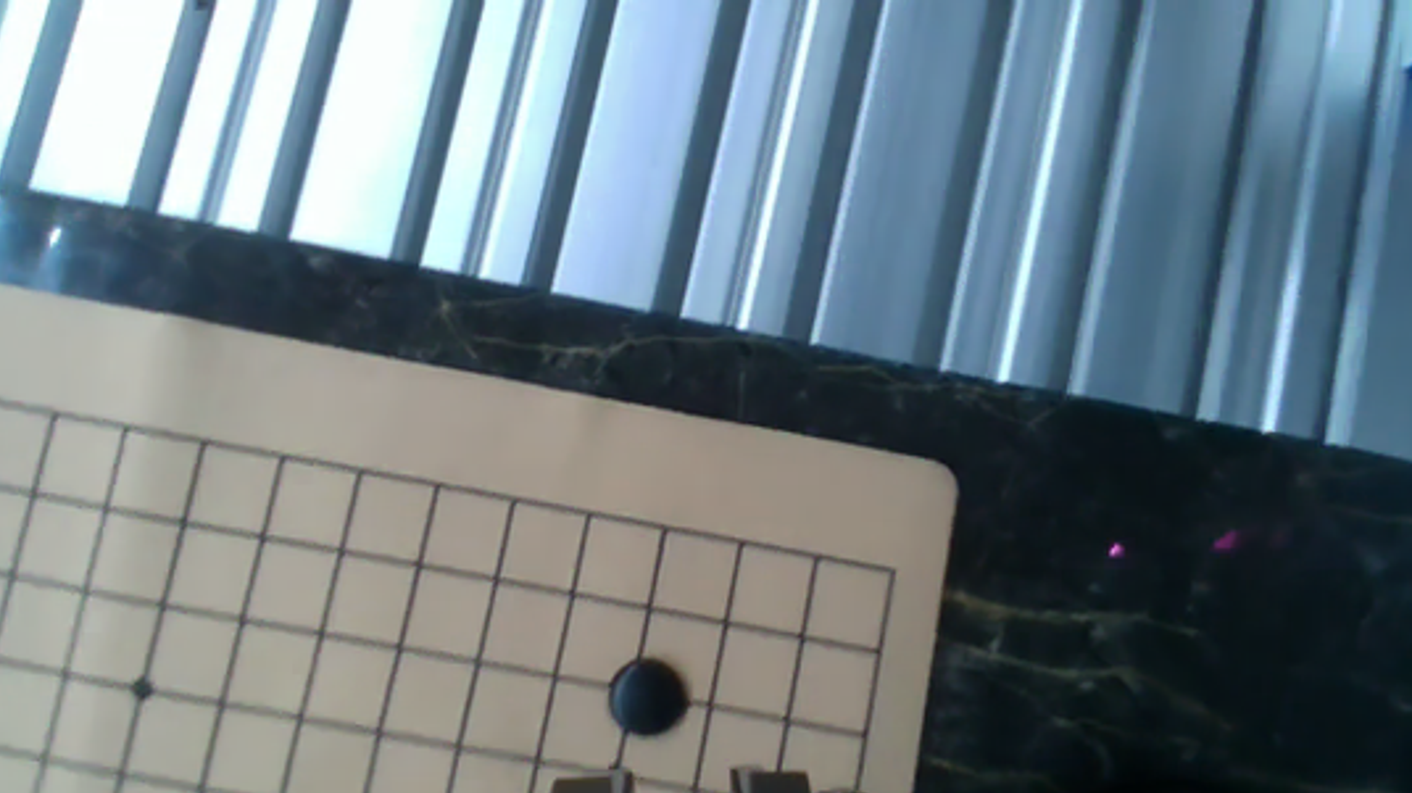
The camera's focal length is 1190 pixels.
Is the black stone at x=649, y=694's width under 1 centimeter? nope
